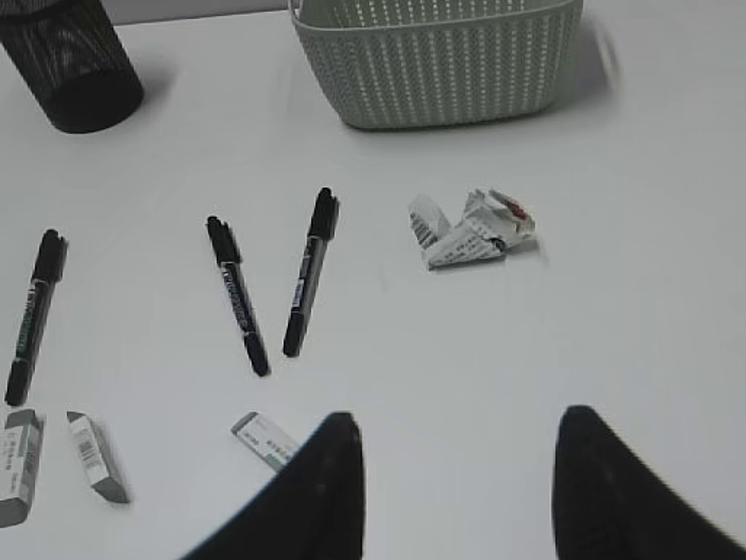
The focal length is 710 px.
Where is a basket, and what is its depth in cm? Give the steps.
Position in the image: (438, 61)
Endpoints: (310, 63), (569, 63)
Size in the image = 569 - 310 = 259 px
Physical size ≈ 17.9 cm
Distance = focal length * physical size / size in the image = 710 * 17.9 / 259 = 49.1 cm
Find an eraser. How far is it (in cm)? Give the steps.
Position in the image: (265, 440)
Endpoints: (253, 452), (276, 424)
Size in the image = sqrt((276 - 253)^2 + (452 - 424)^2) = 36 px
Physical size ≈ 1.8 cm
Distance = focal length * physical size / size in the image = 710 * 1.8 / 36 = 35.5 cm
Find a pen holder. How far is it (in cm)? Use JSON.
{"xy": [73, 61], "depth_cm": 54.0}
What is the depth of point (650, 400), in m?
0.38
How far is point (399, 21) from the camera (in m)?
0.59
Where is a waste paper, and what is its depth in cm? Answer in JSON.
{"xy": [473, 230], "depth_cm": 44.0}
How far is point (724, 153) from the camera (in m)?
0.49
